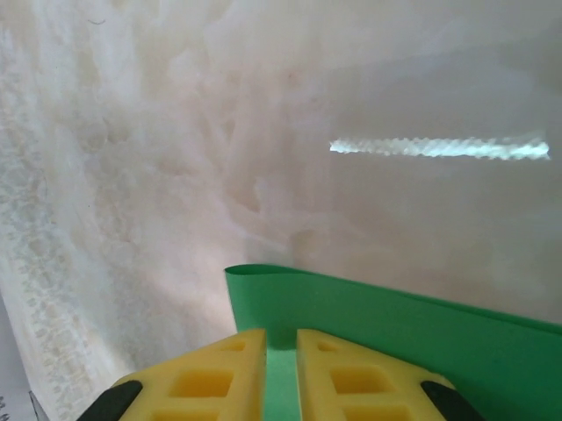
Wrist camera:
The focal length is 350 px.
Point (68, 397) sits 13.6 inches from the camera.
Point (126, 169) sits 5.4 inches from the camera.
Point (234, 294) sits 4.1 inches from the camera.
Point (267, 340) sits 3.9 inches from the camera.
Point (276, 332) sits 3.7 inches from the camera.
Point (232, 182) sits 3.8 inches from the camera.
